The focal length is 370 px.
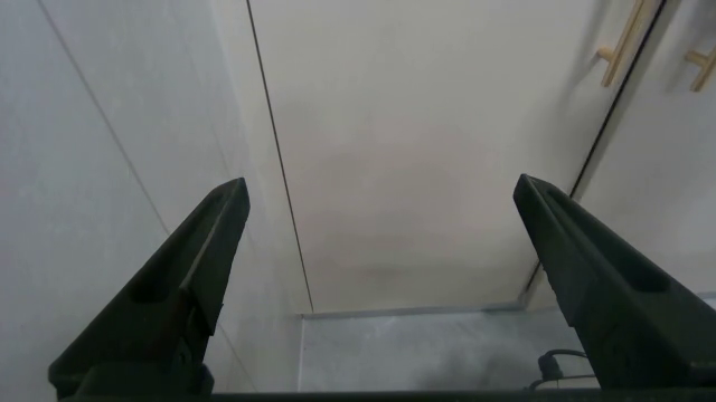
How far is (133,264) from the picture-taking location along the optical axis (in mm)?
235

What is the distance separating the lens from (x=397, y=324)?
737mm

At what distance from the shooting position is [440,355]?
69.9cm

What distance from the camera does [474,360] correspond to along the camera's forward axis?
697 mm

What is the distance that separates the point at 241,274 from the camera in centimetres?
41.4

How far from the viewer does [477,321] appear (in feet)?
2.466

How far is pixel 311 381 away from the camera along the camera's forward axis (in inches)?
25.85

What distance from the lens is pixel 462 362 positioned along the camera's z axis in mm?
694

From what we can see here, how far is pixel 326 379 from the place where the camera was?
2.170ft
